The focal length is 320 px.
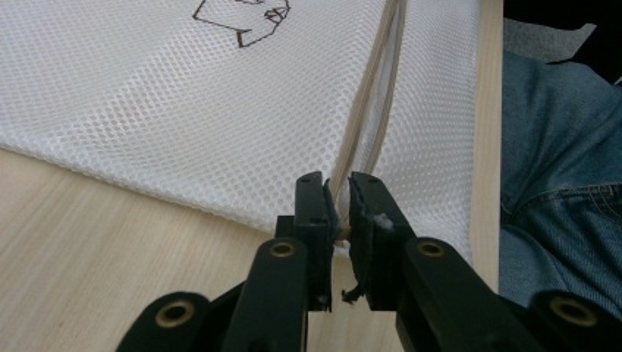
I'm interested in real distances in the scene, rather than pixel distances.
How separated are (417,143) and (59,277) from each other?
18.2cm

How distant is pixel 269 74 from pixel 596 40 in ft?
1.571

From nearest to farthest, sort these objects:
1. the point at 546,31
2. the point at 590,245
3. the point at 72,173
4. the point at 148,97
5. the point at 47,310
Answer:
1. the point at 47,310
2. the point at 72,173
3. the point at 148,97
4. the point at 590,245
5. the point at 546,31

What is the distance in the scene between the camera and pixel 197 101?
18.7cm

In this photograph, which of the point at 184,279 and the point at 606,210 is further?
the point at 606,210

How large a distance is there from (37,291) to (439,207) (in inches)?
7.22

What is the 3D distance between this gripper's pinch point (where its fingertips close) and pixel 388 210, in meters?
0.033

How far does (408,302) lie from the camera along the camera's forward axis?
6.8cm

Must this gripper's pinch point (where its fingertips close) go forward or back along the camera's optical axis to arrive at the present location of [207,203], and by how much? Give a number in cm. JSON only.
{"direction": "forward", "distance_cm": 4.4}

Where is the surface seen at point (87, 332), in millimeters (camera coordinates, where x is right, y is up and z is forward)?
(-92, -64, 129)

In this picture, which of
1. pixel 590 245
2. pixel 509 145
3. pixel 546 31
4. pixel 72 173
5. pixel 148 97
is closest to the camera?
pixel 72 173

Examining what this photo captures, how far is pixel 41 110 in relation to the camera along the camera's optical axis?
170 millimetres

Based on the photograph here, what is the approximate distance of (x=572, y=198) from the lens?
254 millimetres

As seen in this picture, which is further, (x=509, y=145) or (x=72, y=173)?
(x=509, y=145)

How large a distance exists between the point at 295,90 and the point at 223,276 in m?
0.117

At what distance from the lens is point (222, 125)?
0.598ft

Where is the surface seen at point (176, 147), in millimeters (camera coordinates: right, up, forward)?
(-73, 16, 172)

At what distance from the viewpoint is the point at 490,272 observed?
0.163 m

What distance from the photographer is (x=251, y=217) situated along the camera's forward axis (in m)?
0.151

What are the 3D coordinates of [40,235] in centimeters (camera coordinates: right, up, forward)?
(-12.2, -2.7, 14.2)

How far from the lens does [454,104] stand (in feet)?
0.666

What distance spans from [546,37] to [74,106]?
6.554ft

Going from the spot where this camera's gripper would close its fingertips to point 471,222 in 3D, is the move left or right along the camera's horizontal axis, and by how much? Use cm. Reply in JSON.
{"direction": "right", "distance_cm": 7.9}

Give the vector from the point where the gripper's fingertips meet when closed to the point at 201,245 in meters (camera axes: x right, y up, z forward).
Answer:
(-0.062, -0.026, 0.038)

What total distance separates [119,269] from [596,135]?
0.378m

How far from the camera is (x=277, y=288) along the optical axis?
0.058 m

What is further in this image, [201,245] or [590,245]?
[590,245]
